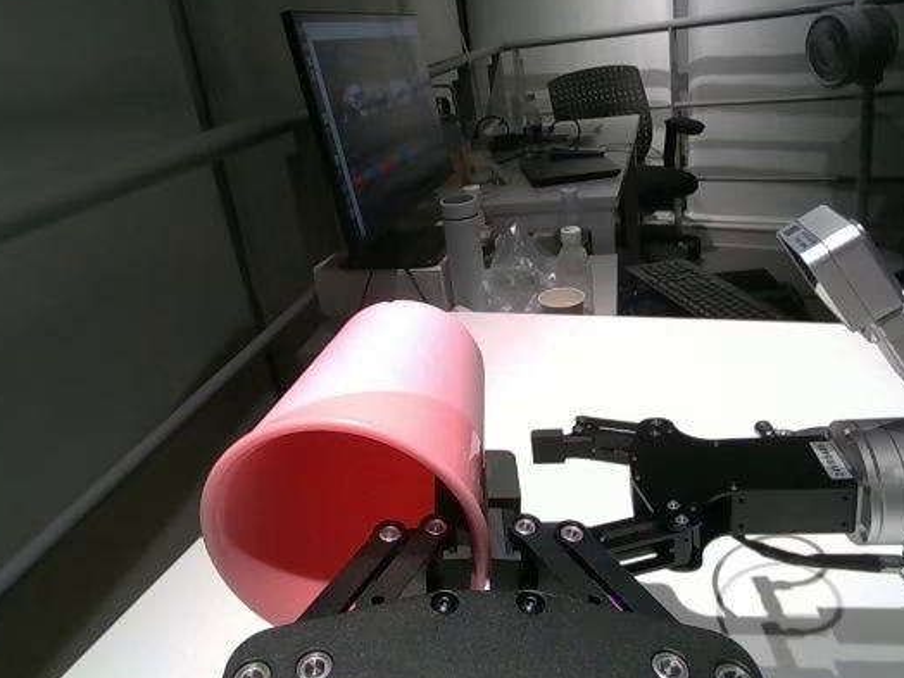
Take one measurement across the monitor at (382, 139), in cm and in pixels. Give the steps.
Real size: about 37.0 cm
Endpoints: (348, 15), (404, 218)
Apparent size = sqrt((404 - 348)^2 + (218 - 15)^2) = 211 px
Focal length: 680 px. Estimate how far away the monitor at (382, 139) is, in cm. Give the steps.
Distance from the camera = focal length * real size / apparent size = 680 * 37.0 / 211 = 119.2 cm
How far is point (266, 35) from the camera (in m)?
1.609
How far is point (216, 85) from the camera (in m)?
1.410
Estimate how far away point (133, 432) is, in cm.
113.7
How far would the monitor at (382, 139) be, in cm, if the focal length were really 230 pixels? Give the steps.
Distance from the camera = focal length * real size / apparent size = 230 * 37.0 / 211 = 40.3 cm
